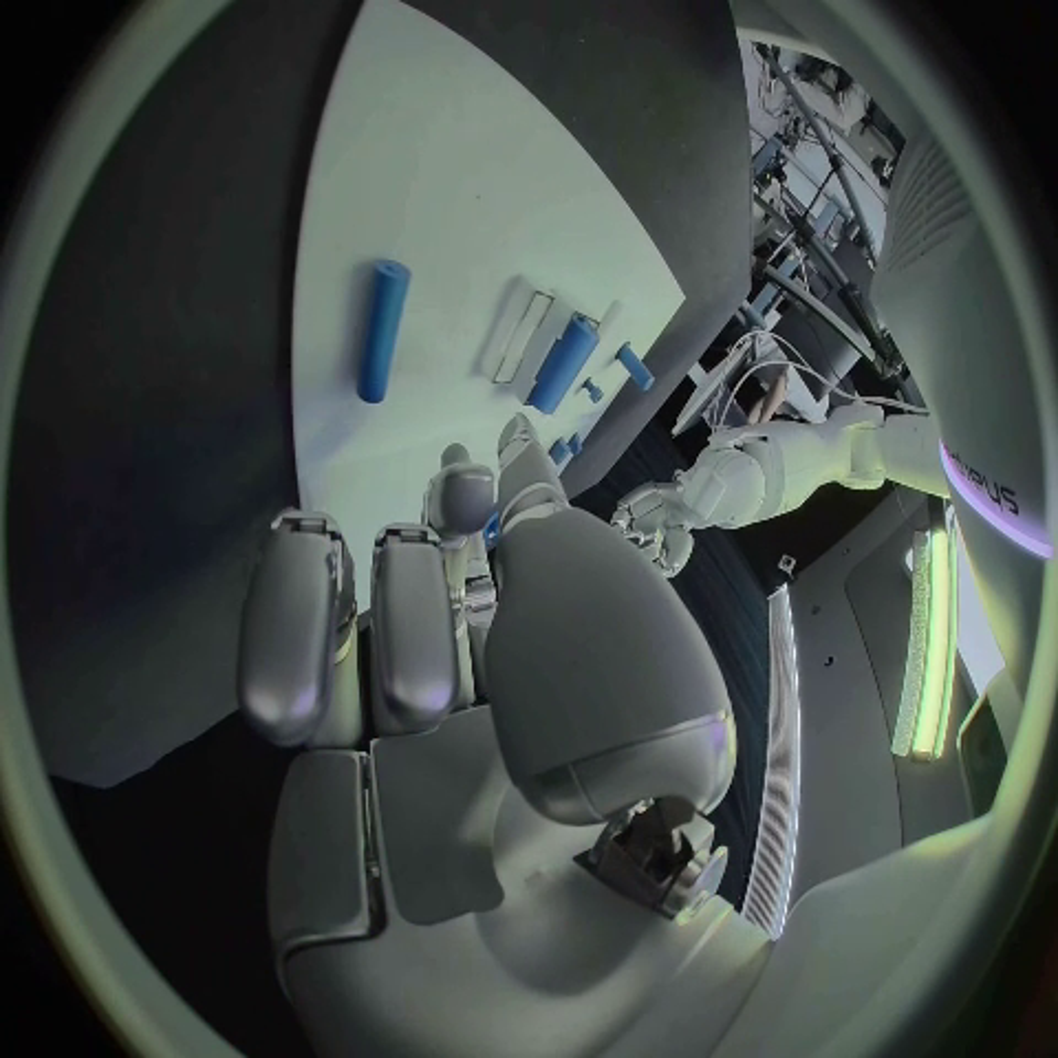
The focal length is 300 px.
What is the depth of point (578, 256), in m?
0.154
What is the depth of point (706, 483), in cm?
34.4
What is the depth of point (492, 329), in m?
0.160
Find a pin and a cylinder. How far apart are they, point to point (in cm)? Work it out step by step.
Pin: pixel (382, 331), depth ≈ 9.8 cm
Cylinder: pixel (565, 360), depth ≈ 18.2 cm
Gap across the image ≈ 8.7 cm
Depth gap = 18.2 - 9.8 = 8.4 cm
Straight-line distance = √(gap across the image² + depth gap²) = √(8.7² + 8.4²) = 12.1 cm
